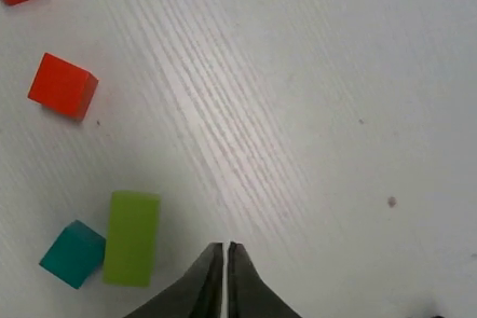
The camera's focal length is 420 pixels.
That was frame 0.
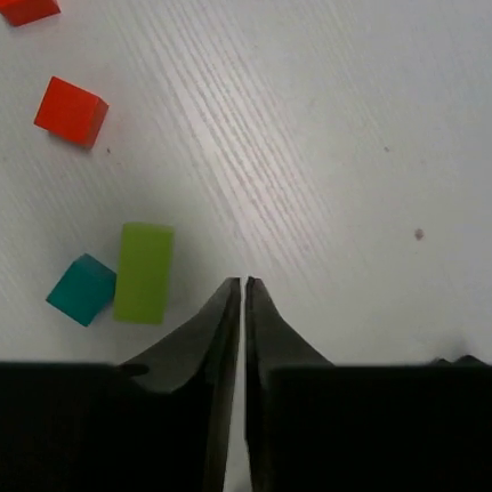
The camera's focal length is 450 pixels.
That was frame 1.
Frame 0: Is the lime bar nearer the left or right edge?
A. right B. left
B.
